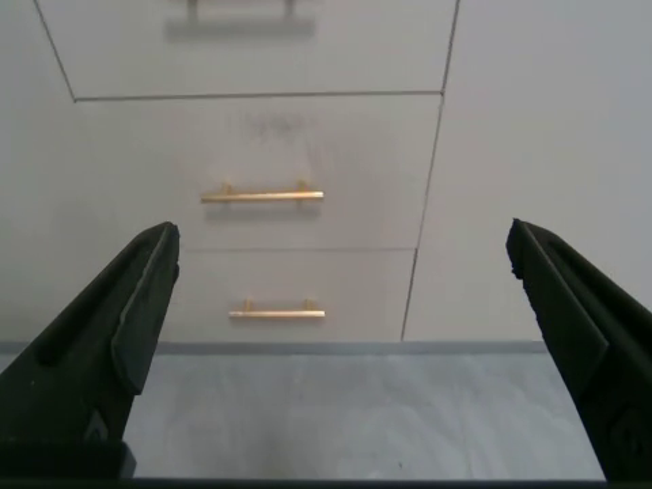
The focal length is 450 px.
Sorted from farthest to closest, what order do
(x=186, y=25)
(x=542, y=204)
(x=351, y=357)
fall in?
1. (x=351, y=357)
2. (x=542, y=204)
3. (x=186, y=25)

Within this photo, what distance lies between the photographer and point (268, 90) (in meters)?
0.437

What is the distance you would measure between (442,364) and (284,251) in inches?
13.47

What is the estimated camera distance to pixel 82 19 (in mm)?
388

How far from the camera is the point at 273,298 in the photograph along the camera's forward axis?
0.669 metres

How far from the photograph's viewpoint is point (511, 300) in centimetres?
67.9

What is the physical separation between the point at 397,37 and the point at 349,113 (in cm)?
8.5

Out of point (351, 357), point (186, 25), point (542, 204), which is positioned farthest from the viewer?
point (351, 357)

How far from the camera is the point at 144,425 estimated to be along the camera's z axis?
69.4 centimetres

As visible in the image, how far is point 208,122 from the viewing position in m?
0.461

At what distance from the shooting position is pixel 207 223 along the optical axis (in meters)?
0.560

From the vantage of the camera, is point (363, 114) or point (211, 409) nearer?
point (363, 114)

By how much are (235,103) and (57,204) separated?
275mm

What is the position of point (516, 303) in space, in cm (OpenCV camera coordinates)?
(29.3, 9.1, 68.9)

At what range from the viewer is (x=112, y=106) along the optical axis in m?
0.447

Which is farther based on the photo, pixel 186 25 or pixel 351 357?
pixel 351 357

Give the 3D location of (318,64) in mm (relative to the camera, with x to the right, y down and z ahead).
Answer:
(-7, -171, 420)

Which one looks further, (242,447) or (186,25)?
(242,447)

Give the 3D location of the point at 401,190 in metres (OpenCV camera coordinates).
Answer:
(0.088, -0.063, 0.525)

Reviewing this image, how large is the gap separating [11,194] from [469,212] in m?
0.562

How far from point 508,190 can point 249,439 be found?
0.512m

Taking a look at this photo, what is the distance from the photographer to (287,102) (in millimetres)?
446

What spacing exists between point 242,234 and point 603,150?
0.431 meters
